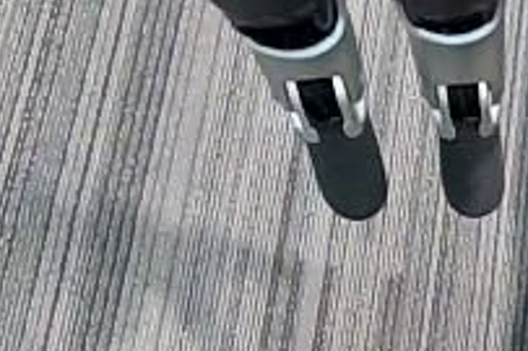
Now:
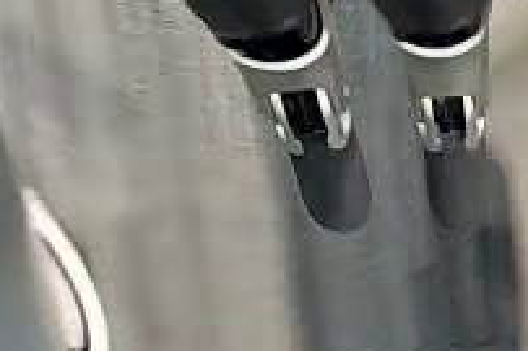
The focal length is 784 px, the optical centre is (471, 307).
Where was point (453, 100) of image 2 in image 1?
on the gripper
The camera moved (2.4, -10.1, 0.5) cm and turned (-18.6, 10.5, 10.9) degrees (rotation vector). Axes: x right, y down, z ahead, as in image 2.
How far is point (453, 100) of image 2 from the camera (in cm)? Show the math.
Same point in image 1: it moves with the camera, so can't triangulate
Depth ≈ 15.6 cm
